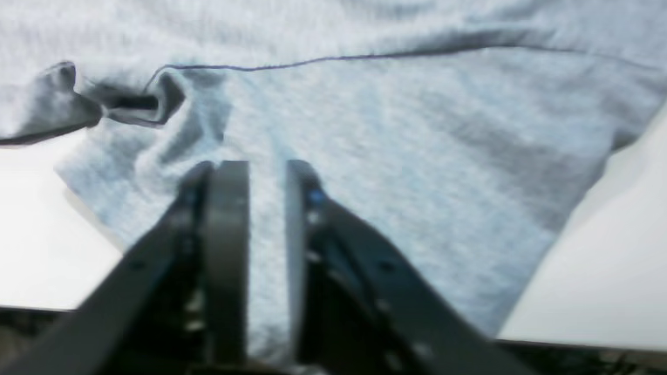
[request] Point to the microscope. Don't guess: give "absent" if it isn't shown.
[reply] absent
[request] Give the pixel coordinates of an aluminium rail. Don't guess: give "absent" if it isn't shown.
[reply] absent
